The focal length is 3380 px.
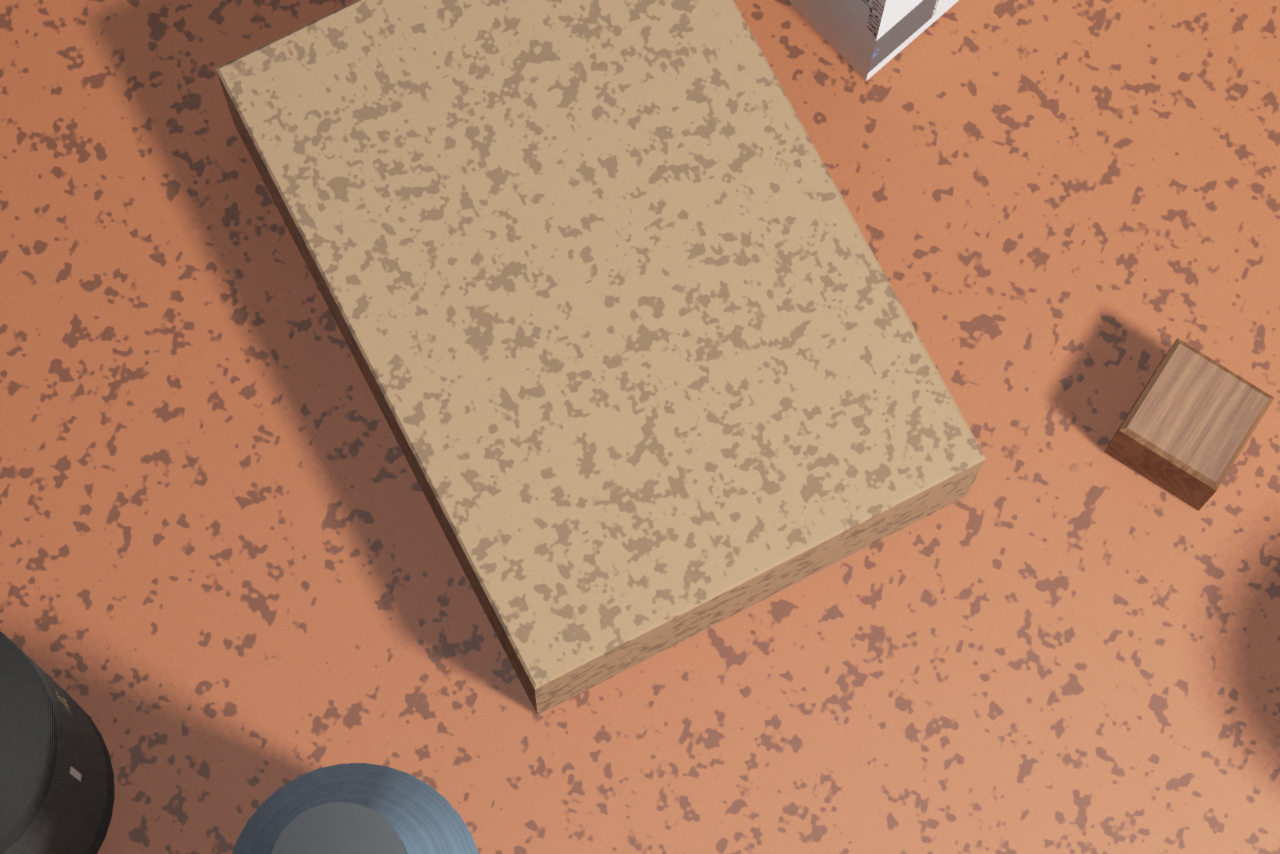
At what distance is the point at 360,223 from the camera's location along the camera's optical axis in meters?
0.88

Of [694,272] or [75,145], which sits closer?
[694,272]

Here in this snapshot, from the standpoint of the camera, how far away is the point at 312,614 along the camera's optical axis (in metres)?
0.91

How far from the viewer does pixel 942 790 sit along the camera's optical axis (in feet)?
2.96

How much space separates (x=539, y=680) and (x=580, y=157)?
0.14 meters

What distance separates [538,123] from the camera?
88.8cm

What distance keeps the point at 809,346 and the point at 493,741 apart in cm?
13.6

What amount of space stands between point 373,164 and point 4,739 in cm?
19.5

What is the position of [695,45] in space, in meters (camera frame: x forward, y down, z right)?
(0.894, -0.101, 0.015)

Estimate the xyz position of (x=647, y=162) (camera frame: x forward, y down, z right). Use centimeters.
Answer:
(88.6, -6.9, 0.2)

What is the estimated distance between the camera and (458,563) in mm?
913

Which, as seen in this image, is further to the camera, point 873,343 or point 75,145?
point 75,145

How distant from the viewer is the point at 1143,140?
942mm

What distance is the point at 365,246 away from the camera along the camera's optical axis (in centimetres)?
88.0

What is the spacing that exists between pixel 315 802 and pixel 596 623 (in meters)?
0.12

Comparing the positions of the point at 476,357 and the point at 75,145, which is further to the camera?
the point at 75,145

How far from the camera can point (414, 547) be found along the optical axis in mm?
914
